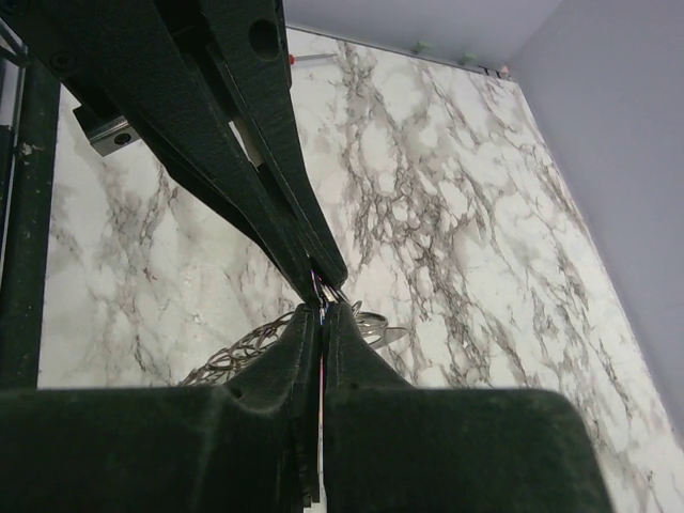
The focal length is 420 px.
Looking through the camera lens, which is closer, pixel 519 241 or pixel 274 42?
pixel 274 42

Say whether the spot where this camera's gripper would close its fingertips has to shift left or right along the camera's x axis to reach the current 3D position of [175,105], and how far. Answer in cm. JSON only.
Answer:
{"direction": "left", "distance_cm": 3.6}

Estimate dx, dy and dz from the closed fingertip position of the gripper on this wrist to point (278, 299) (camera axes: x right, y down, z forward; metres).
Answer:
(-0.058, 0.019, 0.254)

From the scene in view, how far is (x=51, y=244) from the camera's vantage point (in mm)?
344

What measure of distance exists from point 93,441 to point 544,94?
2.800 ft

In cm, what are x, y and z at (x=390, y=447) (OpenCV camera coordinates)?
(0.3, 1.3, 3.0)

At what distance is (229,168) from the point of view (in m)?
0.115

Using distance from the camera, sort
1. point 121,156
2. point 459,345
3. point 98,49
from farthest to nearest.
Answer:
point 459,345 > point 121,156 > point 98,49

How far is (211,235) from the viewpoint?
1.324 feet

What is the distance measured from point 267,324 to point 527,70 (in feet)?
2.275

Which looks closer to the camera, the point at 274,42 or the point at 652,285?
the point at 274,42

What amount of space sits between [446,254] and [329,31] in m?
0.407

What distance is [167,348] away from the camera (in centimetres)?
34.6

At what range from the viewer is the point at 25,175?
1.192 ft

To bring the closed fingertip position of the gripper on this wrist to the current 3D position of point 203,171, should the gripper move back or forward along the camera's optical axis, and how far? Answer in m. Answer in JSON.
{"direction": "back", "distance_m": 0.036}

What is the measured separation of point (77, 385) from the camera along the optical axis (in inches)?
12.24

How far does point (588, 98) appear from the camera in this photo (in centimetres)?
66.6

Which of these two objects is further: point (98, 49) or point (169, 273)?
point (169, 273)

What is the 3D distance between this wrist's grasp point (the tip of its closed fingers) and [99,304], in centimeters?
27.4

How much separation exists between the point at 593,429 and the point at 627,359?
0.449 ft

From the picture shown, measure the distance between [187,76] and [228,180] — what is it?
0.091ft

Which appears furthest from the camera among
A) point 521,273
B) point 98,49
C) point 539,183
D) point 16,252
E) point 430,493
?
point 539,183

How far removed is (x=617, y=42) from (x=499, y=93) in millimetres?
178

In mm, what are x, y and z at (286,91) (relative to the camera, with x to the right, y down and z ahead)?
(-16, -46, 115)

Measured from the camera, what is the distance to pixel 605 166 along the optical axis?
0.645m

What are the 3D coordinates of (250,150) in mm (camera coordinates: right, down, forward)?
(-28, -33, 125)

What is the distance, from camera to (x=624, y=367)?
1.839 ft
